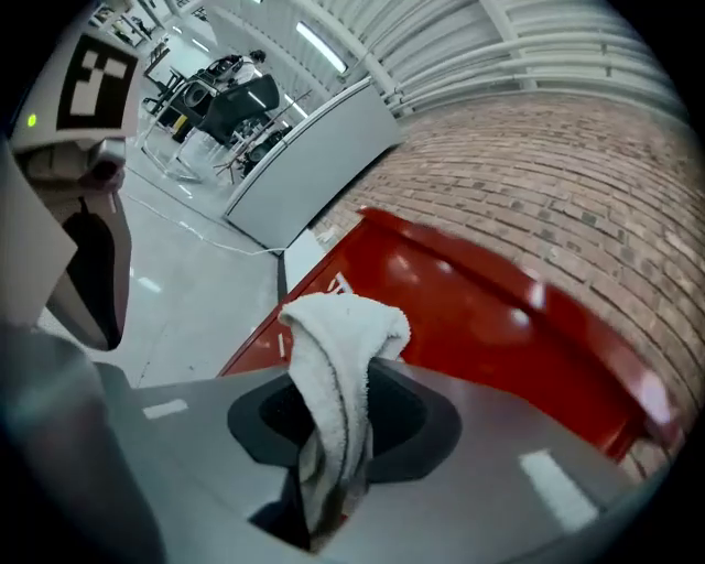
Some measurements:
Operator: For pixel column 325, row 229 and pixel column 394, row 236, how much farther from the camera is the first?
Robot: Pixel column 325, row 229 is farther by 0.936 m.
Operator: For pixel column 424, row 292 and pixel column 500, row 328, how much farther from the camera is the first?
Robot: Pixel column 424, row 292 is farther by 0.045 m.
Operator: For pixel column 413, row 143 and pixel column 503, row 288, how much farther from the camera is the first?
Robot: Pixel column 413, row 143 is farther by 0.961 m.
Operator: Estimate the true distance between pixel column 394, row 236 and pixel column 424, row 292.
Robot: Roughly 0.079 m in a straight line.
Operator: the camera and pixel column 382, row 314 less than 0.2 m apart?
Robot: Yes.
